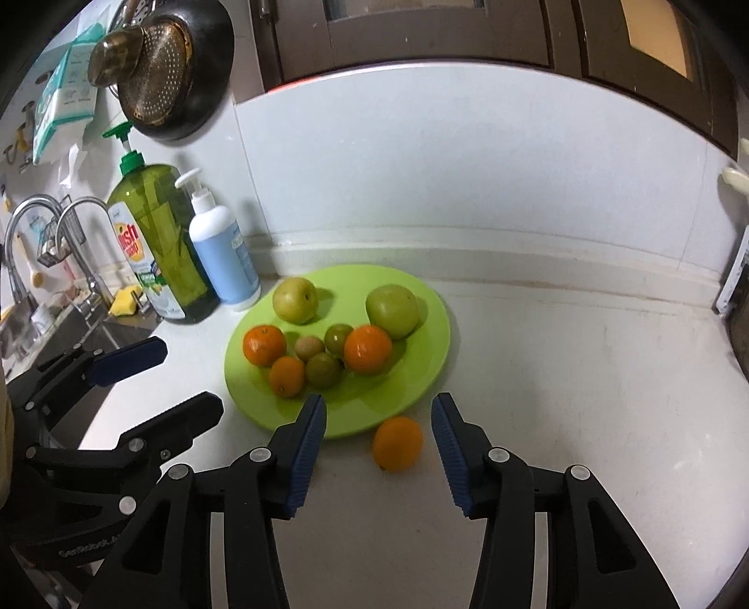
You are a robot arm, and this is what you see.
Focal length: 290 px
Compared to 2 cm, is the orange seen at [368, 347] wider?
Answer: yes
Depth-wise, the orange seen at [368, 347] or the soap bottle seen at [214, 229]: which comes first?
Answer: The orange.
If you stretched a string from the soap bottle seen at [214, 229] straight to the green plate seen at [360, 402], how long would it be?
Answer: About 23.9 cm apart.
